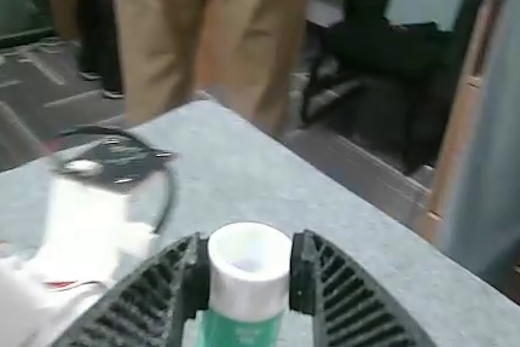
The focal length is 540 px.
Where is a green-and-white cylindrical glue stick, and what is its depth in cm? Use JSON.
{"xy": [238, 337], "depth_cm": 13.0}
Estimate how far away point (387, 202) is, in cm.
156.5
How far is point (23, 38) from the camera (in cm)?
219.2
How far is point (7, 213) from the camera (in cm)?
54.7
